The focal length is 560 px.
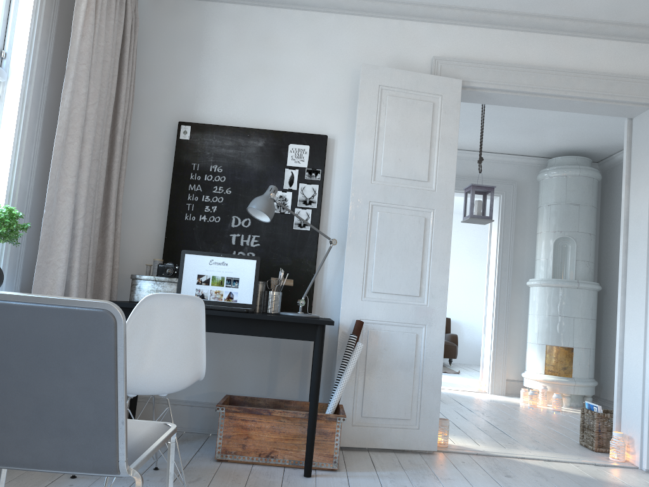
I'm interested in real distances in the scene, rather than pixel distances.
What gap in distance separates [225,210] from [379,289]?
1071mm

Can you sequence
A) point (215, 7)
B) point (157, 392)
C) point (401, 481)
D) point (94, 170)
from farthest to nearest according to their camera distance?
1. point (215, 7)
2. point (94, 170)
3. point (401, 481)
4. point (157, 392)

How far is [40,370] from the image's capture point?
1.14 m

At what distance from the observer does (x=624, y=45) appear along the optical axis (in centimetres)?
373

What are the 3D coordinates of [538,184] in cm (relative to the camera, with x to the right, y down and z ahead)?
(256, -83, 674)

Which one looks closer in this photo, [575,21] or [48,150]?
[48,150]

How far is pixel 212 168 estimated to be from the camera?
3.53 metres

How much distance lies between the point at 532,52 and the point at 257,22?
1.83m

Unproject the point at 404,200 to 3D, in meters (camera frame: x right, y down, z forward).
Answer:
(0.50, -0.33, 3.47)

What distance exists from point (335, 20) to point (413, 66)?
23.5 inches

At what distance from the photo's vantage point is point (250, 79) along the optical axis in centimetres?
365

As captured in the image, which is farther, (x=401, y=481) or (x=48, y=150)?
(x=48, y=150)

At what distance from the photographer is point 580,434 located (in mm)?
4085

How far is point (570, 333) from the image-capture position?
19.5 ft

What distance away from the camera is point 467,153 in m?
6.66

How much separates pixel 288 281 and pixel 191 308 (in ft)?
3.66

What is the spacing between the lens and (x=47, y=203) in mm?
2625

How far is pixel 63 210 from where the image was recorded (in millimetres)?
2737

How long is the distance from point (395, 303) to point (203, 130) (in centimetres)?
162

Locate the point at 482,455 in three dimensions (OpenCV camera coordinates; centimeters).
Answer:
(98, 125, 348)

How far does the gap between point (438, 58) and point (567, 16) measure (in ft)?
2.84

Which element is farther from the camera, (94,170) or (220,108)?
(220,108)

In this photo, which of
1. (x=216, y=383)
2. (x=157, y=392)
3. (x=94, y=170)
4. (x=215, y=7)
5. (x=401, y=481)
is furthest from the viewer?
(x=215, y=7)
